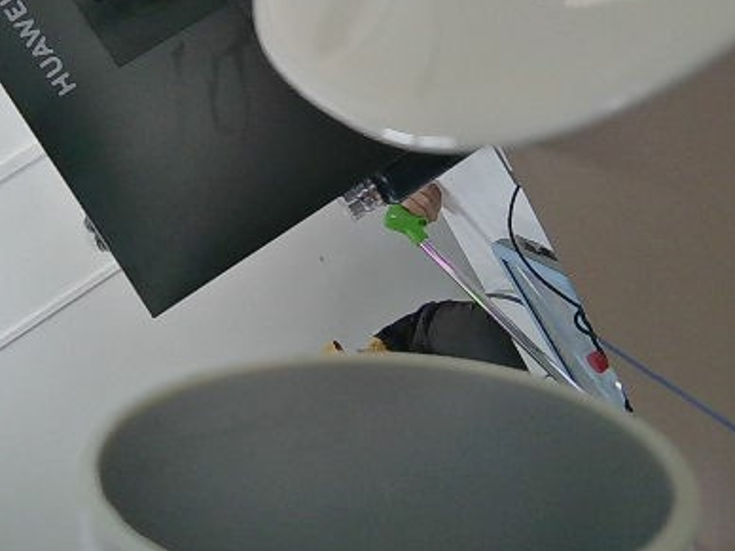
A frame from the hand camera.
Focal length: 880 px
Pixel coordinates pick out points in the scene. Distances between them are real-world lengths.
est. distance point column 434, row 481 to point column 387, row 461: 9 millimeters
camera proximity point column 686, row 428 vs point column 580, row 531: point column 580, row 531
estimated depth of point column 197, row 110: 789 millimeters
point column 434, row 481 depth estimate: 161 millimeters
